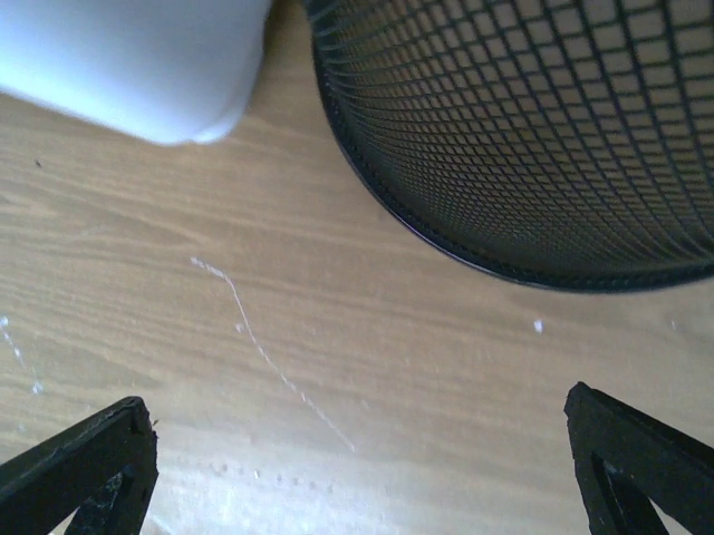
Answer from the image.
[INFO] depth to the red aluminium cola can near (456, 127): Red aluminium cola can not visible
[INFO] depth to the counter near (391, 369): 19 cm
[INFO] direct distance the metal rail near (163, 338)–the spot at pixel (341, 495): Not found
